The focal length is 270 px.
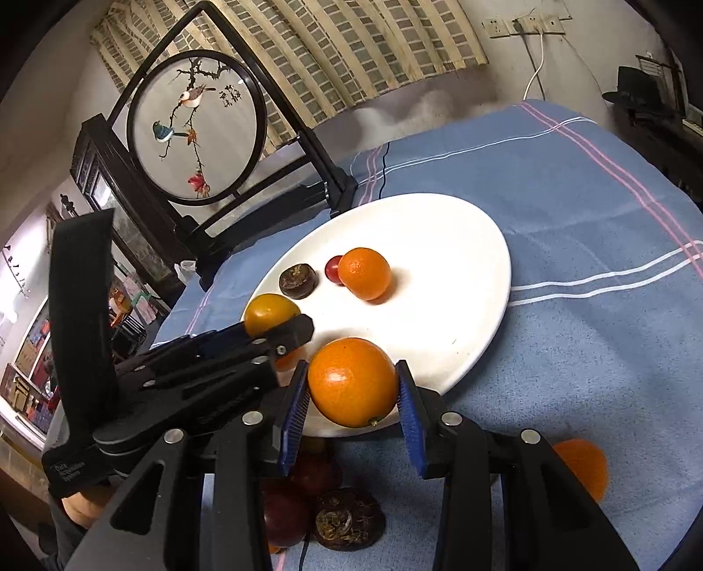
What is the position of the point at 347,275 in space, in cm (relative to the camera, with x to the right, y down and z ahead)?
(-0.5, -1.9, 21.7)

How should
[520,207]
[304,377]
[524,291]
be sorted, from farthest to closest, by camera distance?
1. [520,207]
2. [524,291]
3. [304,377]

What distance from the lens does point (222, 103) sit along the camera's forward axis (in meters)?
0.306

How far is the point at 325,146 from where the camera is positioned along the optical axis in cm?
98.0

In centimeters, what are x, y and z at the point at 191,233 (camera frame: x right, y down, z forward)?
(-35.1, -14.3, 49.9)

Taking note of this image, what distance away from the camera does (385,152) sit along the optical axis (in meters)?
0.497

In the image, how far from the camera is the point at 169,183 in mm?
402

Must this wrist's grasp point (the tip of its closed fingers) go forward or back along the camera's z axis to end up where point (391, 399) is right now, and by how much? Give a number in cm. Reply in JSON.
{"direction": "back", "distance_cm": 2.7}

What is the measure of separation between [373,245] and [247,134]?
0.934 feet

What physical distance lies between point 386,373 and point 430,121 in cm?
105.1

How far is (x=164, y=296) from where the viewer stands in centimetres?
164.7

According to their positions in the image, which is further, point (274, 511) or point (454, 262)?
point (454, 262)

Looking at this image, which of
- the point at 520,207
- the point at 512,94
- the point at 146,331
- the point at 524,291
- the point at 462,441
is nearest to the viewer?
the point at 462,441

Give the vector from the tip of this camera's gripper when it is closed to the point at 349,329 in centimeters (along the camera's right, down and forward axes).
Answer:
(-0.4, -1.0, 9.9)

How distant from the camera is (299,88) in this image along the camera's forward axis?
691mm

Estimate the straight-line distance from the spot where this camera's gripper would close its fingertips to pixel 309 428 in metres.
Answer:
0.052

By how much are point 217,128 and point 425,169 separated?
0.345 m

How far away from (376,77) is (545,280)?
2.901ft

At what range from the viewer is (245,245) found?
0.535m

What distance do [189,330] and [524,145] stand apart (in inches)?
24.50

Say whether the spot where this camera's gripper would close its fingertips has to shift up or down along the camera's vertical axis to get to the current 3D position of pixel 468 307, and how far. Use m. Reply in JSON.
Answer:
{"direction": "up", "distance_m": 0.031}

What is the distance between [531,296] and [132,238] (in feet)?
6.442

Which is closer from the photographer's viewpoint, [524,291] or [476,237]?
[524,291]

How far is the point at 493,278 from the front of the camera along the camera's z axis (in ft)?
0.534

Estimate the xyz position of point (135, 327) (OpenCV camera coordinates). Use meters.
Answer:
(-2.574, 0.334, 2.432)

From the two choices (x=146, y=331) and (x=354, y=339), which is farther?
(x=146, y=331)

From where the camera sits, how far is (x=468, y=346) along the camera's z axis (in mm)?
147
